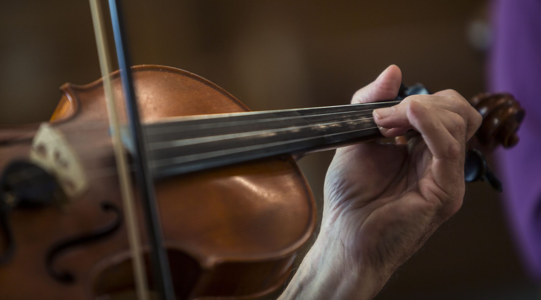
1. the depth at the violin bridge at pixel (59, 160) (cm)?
25.8
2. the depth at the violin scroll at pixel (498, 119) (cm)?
41.4
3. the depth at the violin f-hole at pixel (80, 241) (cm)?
25.7
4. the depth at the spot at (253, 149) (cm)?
31.2
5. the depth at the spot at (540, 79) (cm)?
53.4
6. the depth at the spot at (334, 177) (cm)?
41.0
